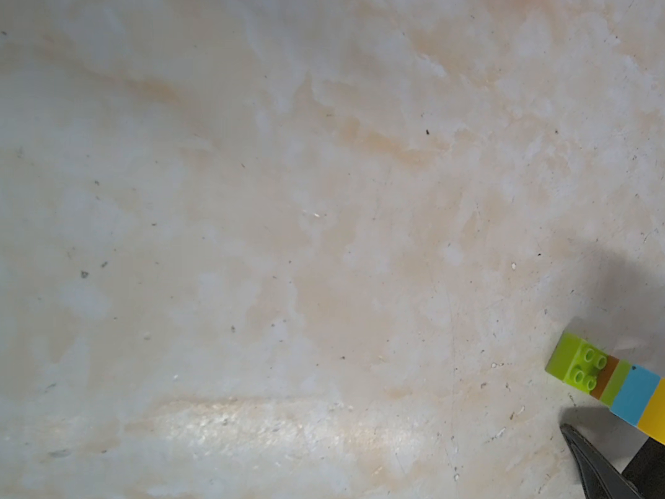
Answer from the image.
Q: Distance of the point at (313, 370) from the lens? Reply in plain English.
A: I'd estimate 227 millimeters.
Q: farther from camera: the point at (466, 343) or the point at (150, 207)? Reply in plain English.
A: The point at (466, 343), I'd say.
Q: the depth at the point at (601, 52)? Reply in plain English.
A: The camera is 241 millimeters from the point at (601, 52).
Q: In this picture, how far from the camera is the point at (334, 386)? Reply in plain English.
A: Roughly 231 millimeters from the viewpoint.
Q: Please give distance of the point at (150, 207) from the point at (601, 52). Reply in plain English.
A: Best guess: 264 millimeters.
Q: Looking at this photo, what's the depth of the point at (318, 404)? Reply in plain English.
A: Looks like 231 millimeters.
Q: distance camera the point at (599, 186)
Reply in plain English.
A: The point at (599, 186) sits about 258 millimeters away.
